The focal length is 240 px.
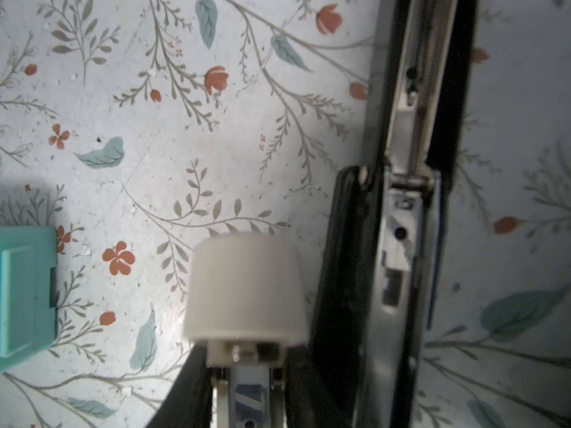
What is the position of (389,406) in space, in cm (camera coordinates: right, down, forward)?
(3.0, 5.4, 7.9)

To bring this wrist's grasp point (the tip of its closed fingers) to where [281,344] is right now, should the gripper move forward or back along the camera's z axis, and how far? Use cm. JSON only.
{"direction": "back", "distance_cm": 2.1}

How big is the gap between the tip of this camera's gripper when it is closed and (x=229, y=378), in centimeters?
2.2

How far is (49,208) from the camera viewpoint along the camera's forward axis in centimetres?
10.9

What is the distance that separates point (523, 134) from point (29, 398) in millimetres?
257

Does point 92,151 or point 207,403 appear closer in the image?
point 207,403

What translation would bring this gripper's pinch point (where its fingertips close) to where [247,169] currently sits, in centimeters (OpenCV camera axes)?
(-0.3, -6.7, 1.2)

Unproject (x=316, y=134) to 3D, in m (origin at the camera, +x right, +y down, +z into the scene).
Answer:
(0.012, -0.032, 0.105)

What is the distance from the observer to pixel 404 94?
79 mm

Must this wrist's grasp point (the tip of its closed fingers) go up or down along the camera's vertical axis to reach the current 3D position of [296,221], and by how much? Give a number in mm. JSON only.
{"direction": "up", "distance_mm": 45}

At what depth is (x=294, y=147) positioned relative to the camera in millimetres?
106

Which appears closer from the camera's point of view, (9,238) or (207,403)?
(207,403)

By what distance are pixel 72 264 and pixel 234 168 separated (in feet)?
0.318

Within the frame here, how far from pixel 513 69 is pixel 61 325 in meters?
0.228

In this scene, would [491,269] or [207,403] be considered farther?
[491,269]

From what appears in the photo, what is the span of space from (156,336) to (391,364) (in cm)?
10.0

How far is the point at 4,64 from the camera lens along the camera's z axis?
4.24 inches

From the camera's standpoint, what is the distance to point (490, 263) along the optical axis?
0.346 ft

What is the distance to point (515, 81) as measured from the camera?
103 mm

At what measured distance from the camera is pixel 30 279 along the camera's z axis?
0.096 m

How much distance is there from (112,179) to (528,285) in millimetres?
180

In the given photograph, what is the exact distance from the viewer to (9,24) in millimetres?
107

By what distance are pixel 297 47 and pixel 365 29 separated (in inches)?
1.10

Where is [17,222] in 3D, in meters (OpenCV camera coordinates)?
(-0.146, 0.004, 0.110)

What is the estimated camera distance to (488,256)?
0.105 m
